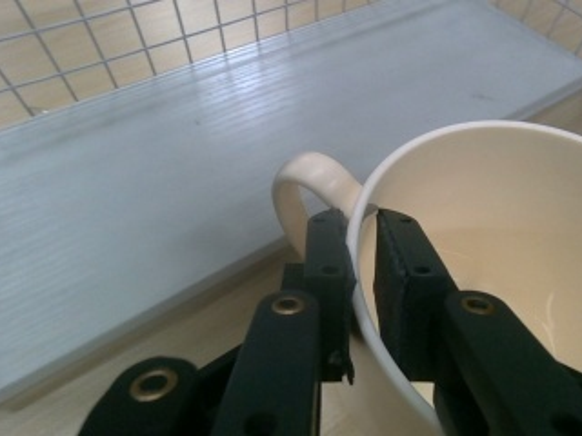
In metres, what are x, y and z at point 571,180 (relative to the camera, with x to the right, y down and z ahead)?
(0.108, -0.014, 0.143)

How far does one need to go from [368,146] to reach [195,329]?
0.135 m

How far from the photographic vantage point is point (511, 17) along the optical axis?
0.309m

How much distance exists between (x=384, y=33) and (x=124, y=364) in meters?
0.278

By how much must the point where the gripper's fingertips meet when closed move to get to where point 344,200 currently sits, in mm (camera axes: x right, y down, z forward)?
(-2, -13, 6)

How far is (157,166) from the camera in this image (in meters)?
0.221

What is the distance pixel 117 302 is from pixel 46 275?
3.8cm

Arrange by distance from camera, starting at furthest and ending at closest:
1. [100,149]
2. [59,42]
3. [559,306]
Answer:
[59,42]
[100,149]
[559,306]

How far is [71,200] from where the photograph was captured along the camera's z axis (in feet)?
0.688

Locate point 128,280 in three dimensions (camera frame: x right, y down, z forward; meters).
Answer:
(-0.072, 0.028, 0.182)

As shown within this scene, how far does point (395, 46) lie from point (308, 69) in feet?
0.235

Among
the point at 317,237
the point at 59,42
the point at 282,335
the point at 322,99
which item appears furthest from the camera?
the point at 59,42

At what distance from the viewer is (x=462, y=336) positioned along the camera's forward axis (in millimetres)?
62

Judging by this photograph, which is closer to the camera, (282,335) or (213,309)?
(282,335)

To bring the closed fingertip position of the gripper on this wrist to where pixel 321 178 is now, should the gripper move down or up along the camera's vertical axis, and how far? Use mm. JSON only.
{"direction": "up", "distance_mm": 20}

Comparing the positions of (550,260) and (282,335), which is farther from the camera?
(550,260)

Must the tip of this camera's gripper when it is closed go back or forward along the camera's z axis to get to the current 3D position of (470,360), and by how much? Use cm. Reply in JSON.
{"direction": "back", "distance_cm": 5.3}

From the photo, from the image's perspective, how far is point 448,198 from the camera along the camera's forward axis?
0.545 feet

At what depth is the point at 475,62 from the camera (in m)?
0.274

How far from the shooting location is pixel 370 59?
0.910ft

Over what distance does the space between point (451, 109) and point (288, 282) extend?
0.206 metres

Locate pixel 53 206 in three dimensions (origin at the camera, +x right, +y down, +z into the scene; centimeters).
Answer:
(-12.0, -0.6, 20.8)

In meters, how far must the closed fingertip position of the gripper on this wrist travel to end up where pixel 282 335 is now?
0.053

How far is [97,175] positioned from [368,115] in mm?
159

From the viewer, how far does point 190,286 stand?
0.588ft

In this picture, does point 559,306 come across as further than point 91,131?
No

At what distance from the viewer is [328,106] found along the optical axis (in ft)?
0.814
